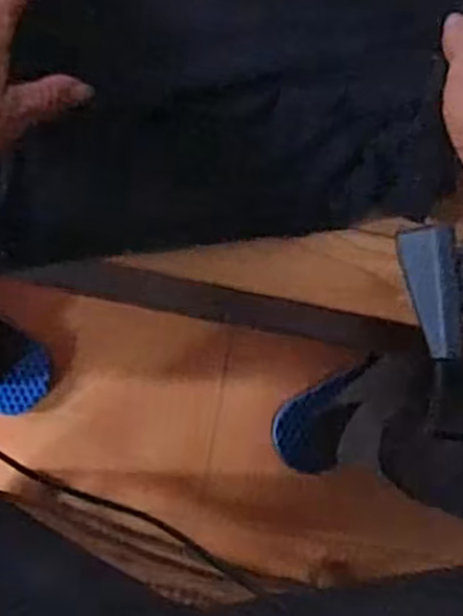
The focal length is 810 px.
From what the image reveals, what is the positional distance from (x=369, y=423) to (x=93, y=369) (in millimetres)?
285

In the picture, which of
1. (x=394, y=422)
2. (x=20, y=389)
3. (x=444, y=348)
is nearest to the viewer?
(x=444, y=348)

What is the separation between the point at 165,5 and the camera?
470 millimetres

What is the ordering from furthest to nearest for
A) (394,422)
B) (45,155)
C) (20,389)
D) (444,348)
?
(20,389) > (394,422) > (45,155) > (444,348)

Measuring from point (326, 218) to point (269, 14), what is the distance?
12.3cm

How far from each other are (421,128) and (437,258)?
9.2 centimetres

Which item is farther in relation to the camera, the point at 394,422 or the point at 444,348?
the point at 394,422

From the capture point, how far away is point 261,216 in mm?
474

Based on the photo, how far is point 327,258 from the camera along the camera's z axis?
0.476 metres

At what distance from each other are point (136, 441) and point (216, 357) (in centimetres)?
12.1

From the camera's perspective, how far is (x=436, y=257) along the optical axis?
40.8cm

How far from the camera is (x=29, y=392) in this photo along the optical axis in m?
0.798

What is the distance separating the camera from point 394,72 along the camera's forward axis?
46.3cm

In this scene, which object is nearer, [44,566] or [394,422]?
[44,566]

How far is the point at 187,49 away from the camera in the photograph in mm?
472

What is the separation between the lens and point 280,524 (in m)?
0.809

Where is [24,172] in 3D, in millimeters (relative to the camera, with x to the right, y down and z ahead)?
(-117, -77, 458)

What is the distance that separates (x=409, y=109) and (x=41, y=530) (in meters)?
0.313

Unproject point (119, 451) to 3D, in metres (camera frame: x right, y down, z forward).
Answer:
(-0.115, 0.148, 0.826)

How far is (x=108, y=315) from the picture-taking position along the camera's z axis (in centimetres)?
83.8

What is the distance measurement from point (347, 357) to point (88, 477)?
290 mm

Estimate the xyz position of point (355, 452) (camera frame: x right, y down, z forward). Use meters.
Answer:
(0.120, 0.140, 0.780)

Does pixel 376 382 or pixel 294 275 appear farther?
pixel 376 382
